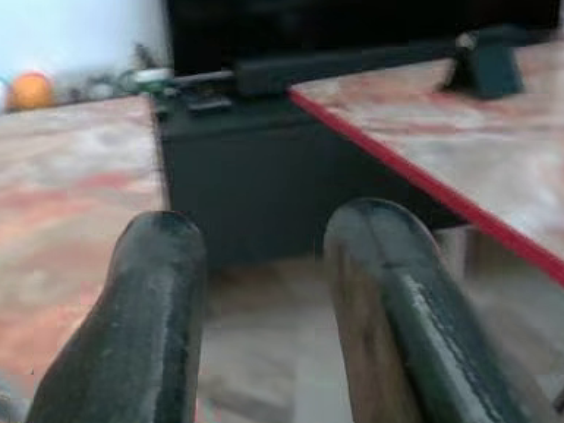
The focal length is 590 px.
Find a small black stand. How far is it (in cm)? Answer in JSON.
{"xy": [487, 72], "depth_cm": 69.3}
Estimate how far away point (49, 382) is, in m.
0.064
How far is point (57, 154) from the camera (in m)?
0.678
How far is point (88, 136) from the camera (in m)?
0.736
